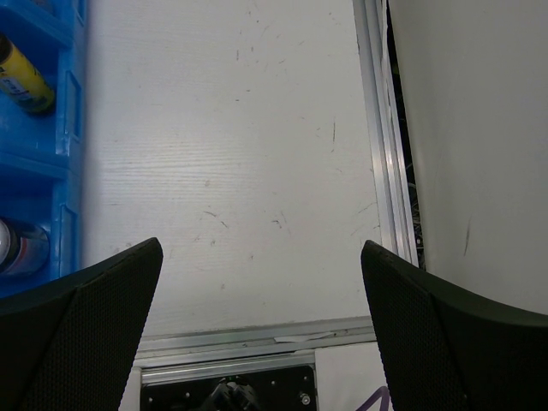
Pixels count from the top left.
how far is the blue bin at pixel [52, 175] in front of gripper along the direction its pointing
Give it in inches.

5.9 inches

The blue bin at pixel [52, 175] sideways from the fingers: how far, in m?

0.213 meters to the left

